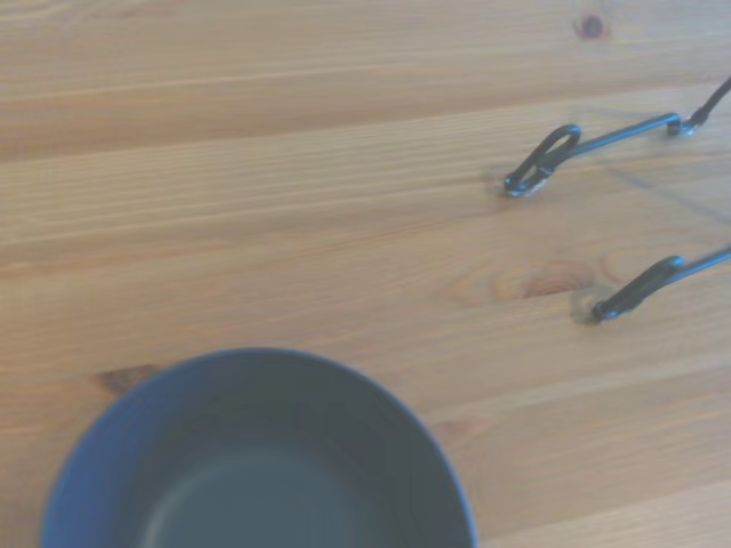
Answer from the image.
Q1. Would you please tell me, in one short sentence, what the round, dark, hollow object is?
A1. It is a bowl.

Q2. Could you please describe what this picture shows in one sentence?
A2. A dark bluish-grey bowl, partly cut off by the bottom edge, sits on a light wooden surface, with thin dark looped wire-like pieces at the right.

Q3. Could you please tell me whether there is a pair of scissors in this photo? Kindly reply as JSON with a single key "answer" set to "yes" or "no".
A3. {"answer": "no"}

Q4. From where this photo was taken, how far away is the bowl seen at column 262, row 457?
A4. 25.8 cm

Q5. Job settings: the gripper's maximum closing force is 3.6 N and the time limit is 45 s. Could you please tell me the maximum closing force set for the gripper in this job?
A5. 3.6 N

